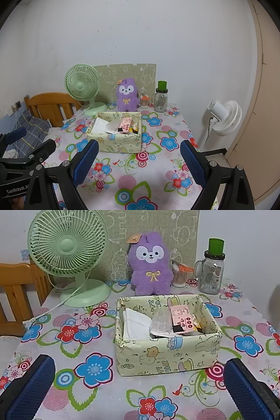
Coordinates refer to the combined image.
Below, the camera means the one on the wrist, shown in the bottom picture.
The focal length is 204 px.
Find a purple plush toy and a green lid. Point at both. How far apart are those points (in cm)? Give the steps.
Purple plush toy: at (151, 266), depth ≈ 64.8 cm
Green lid: at (216, 246), depth ≈ 61.2 cm
Offset across the image ≈ 22.3 cm
Depth offset = 64.8 - 61.2 = 3.6 cm
Straight-line distance = √(offset across the image² + depth offset²) = √(22.3² + 3.6²) = 22.6 cm
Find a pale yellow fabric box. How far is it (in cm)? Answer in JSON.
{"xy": [165, 355], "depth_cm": 35.4}
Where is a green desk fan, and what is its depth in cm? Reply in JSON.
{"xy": [70, 246], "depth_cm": 48.3}
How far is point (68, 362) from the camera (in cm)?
42.3
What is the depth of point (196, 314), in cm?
47.7
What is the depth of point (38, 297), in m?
0.759
